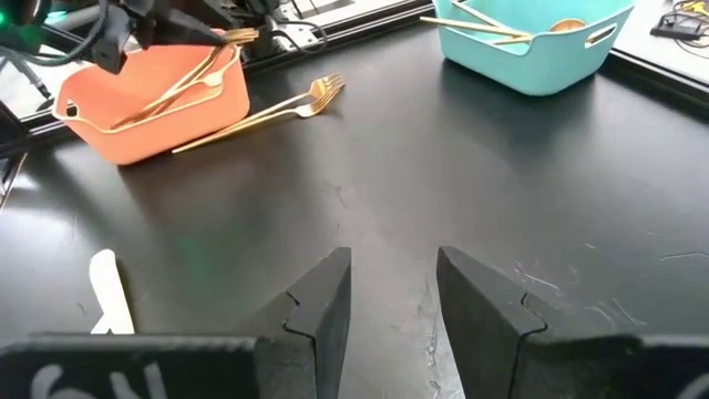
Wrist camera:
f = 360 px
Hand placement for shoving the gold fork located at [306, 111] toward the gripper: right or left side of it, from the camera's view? left
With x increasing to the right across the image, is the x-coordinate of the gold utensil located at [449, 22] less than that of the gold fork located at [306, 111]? no
